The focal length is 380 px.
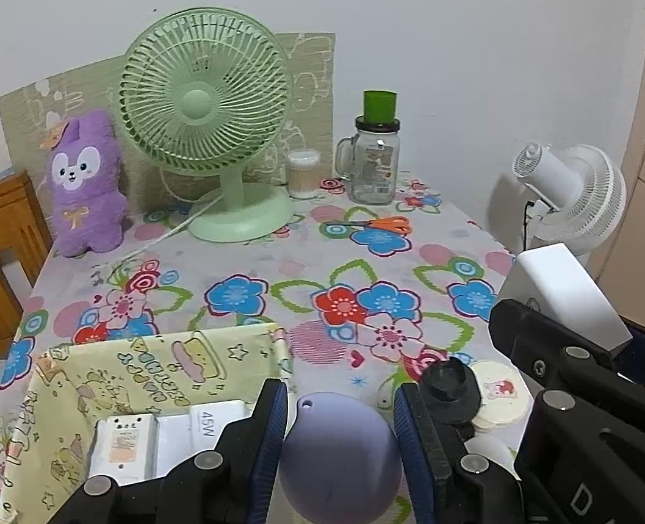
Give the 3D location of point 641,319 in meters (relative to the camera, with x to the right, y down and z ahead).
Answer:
(1.136, 0.176, 0.971)

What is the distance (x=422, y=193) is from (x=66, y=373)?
61.5cm

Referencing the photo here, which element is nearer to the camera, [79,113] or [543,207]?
[79,113]

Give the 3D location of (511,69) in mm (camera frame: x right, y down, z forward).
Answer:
(426, -455, 704)

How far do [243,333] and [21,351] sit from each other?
1.120 ft

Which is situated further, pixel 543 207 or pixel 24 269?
pixel 543 207

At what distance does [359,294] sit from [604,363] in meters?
0.360

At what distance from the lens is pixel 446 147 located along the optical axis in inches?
30.44

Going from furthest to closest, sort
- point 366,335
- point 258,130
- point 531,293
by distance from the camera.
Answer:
point 258,130
point 366,335
point 531,293

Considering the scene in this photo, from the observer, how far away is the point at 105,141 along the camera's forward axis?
19.12 inches

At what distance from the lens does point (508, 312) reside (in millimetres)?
114

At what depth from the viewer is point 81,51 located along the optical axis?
1.434 ft

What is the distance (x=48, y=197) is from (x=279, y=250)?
1.466 feet

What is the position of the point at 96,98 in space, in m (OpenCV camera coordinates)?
(-0.368, -0.274, 0.490)

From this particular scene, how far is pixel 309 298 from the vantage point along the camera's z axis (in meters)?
0.428

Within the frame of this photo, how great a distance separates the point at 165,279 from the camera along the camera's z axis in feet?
1.507

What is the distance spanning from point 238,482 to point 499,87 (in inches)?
35.36

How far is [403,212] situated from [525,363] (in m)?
0.521

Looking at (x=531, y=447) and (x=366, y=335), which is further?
(x=366, y=335)

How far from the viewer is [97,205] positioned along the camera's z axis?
0.488 meters

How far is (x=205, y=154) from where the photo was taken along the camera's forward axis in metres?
0.420

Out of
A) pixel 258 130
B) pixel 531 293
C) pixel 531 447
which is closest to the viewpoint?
pixel 531 447

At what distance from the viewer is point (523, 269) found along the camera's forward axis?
0.113 metres
